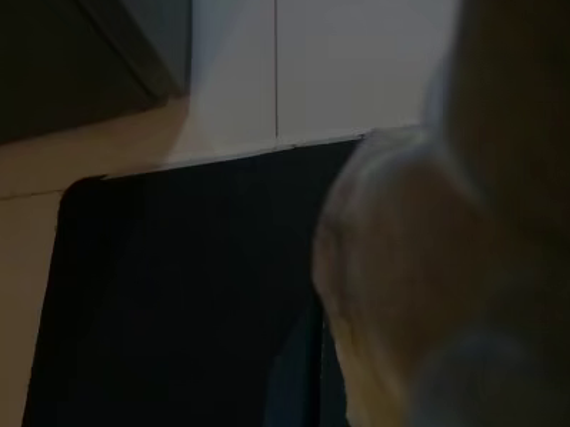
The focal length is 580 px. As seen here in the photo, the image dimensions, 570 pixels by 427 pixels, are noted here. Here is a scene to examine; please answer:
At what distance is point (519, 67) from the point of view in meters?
0.089

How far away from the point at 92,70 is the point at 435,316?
35.91 inches

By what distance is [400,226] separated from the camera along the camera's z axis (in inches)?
3.21

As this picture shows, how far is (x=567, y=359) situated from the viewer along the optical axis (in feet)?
0.217

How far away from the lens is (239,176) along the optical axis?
2.953ft

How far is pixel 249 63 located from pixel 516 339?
0.965 meters

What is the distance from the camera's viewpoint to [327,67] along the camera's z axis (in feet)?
3.106

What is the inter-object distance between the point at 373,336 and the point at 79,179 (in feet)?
3.178

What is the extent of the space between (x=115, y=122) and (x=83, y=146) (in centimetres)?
6.5

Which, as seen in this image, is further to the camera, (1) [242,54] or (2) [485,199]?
(1) [242,54]

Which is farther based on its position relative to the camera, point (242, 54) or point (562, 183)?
point (242, 54)

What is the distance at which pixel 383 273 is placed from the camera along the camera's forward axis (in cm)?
7.9

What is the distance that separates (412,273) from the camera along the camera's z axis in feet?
0.256

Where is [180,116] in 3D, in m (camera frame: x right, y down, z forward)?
(-0.172, -0.162, 0.982)

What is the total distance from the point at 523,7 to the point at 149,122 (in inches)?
37.31

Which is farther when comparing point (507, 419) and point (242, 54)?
point (242, 54)

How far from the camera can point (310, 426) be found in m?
0.074

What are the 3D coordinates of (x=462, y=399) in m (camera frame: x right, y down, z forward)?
(0.021, 0.022, 0.067)

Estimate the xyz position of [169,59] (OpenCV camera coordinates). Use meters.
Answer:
(-0.182, -0.244, 0.930)

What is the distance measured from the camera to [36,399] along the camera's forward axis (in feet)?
2.745
